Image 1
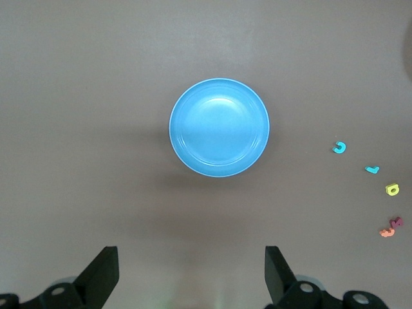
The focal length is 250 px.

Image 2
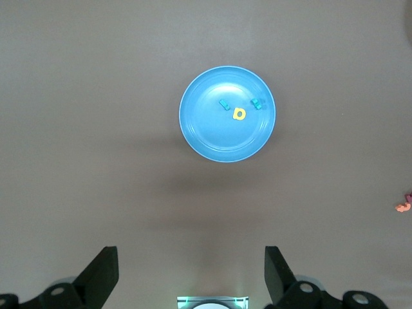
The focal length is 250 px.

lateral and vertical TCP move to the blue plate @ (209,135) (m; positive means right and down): 0.014, -0.076
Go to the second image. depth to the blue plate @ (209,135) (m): 0.541
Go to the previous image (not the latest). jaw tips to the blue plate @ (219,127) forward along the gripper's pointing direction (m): 0.355
